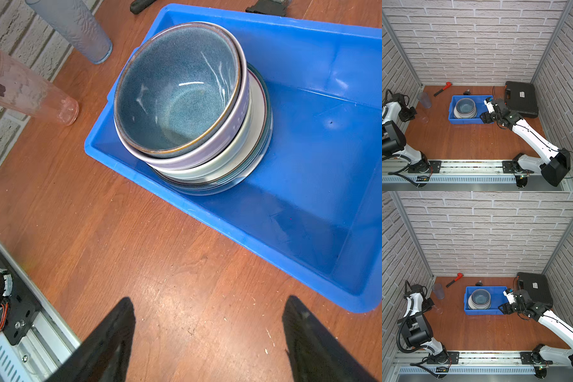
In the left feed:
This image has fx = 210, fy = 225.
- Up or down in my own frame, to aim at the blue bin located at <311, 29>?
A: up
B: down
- A
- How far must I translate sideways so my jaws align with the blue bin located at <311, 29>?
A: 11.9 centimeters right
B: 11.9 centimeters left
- A
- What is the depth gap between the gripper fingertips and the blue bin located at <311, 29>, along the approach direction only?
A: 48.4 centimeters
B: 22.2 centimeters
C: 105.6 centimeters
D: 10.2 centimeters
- B
